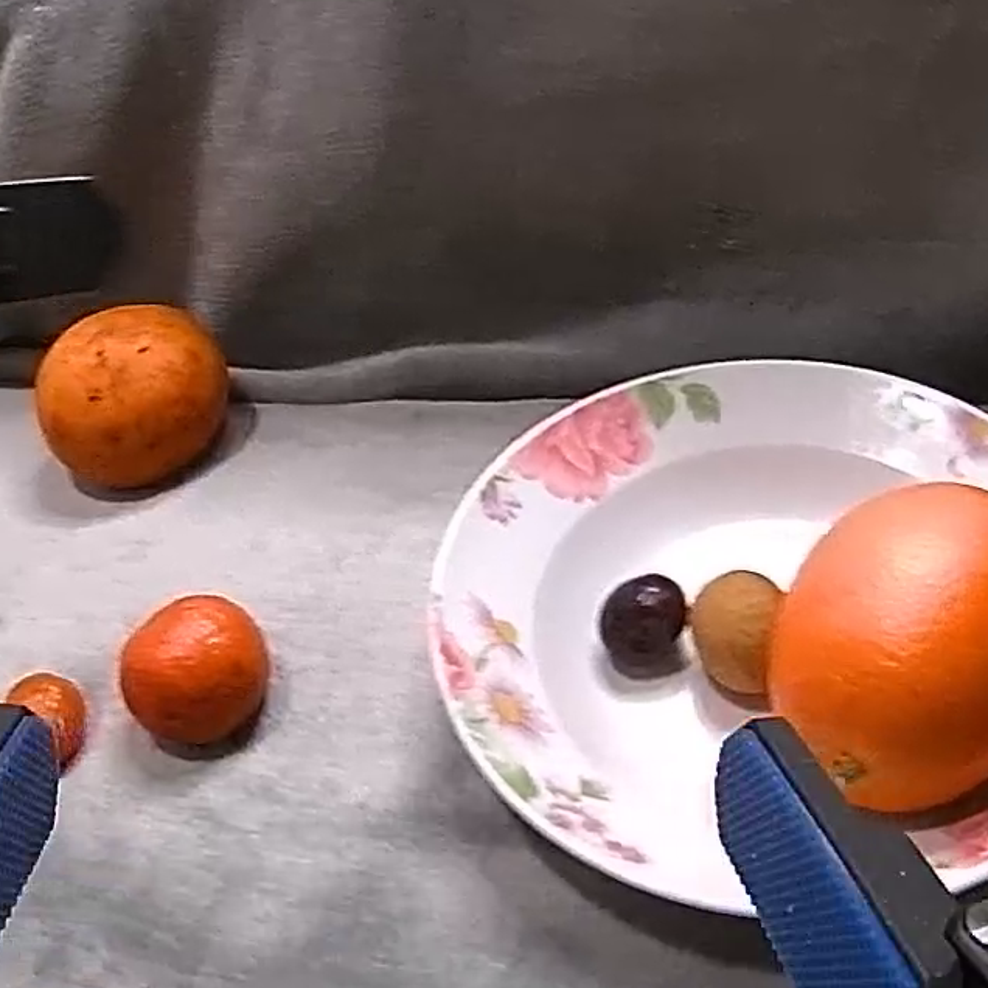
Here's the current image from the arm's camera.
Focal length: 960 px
Suppose a fan blew on the grey blanket-covered bolster at (685, 78) from the side that faces away from the centre of the picture. Which way would it get pushed, right or left?

Left.

Say the flowered white plate at (701, 420) is blown leftward. Does it drift toward the edge or the middle of the image?

The middle.

If a robot told to pick up whichever of the dark plum at (642, 622) or the mandarin at (196, 668) is on the right grabbed the wrong one, which did it grab?

The mandarin.

Which way should the camera turn, left or right, for the flowered white plate at (701, 420) to leave the frame before whatever is at the centre of the current view does?

Left.

For a viewer looking at a mirror reflection of this photo, which item sits on the left-hand side, the grey blanket-covered bolster at (685, 78) or the mandarin at (196, 668)?

The grey blanket-covered bolster.

Which of the dark plum at (642, 622) or the grey blanket-covered bolster at (685, 78) sits with a smaller gap to the image's lower border?

The dark plum.

